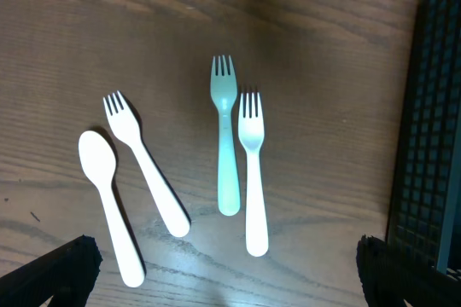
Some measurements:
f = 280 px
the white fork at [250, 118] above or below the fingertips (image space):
above
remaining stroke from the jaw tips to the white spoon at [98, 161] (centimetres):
17.1
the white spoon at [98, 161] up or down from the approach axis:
down
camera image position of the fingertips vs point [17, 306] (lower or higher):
higher
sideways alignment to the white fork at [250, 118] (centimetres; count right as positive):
2.5
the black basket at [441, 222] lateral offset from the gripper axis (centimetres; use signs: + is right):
16.4
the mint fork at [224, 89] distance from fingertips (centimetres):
20.1
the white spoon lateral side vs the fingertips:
left
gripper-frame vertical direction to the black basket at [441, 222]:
down
